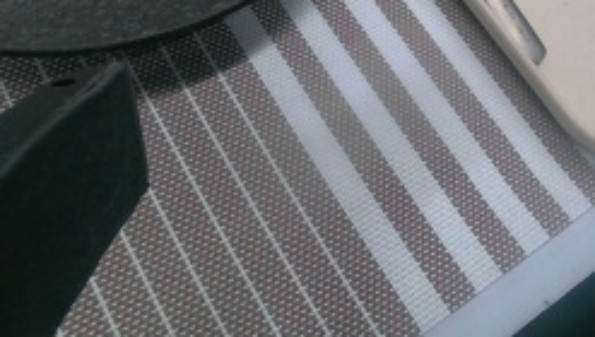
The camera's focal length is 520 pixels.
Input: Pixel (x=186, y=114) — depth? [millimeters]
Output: ~184mm.
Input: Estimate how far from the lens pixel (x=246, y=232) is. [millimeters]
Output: ~172mm.
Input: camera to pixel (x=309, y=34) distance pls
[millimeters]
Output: ~196mm.
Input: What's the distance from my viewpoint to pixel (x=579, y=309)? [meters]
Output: ~0.167m.
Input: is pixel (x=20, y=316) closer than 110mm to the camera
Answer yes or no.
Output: Yes.
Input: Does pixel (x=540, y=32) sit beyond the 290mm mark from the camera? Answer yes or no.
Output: No.
